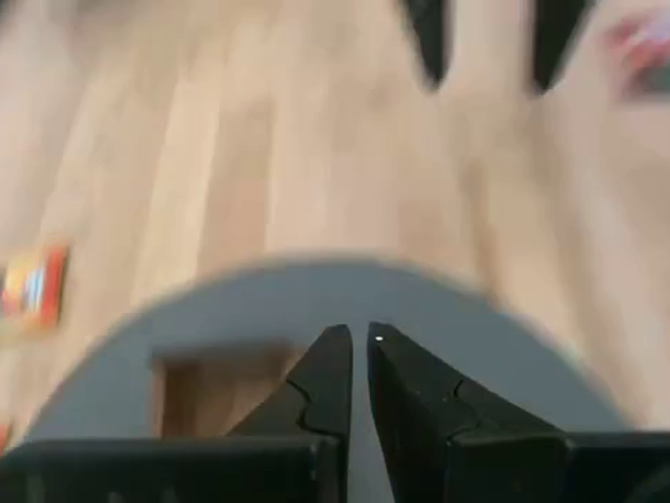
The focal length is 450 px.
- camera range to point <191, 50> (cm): 42.4
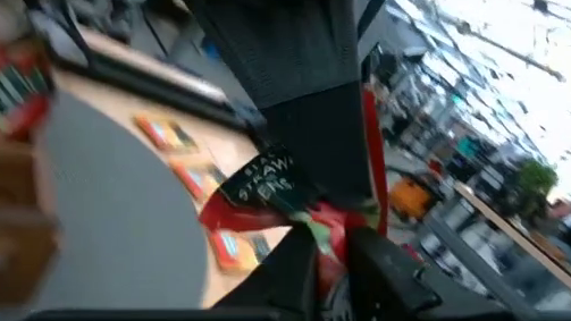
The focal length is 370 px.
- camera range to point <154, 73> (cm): 52.6
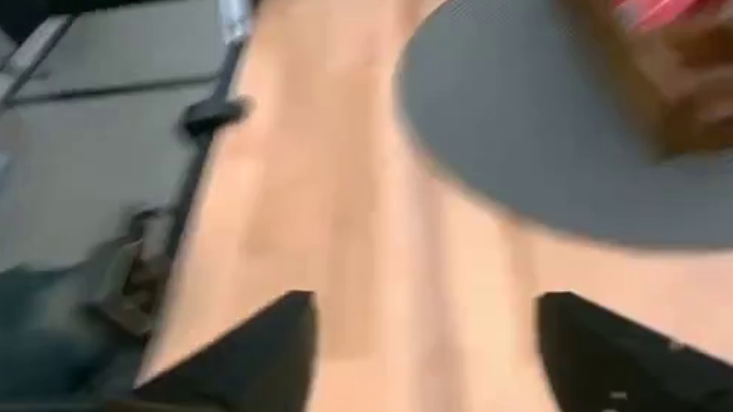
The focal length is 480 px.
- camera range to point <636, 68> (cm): 32.7
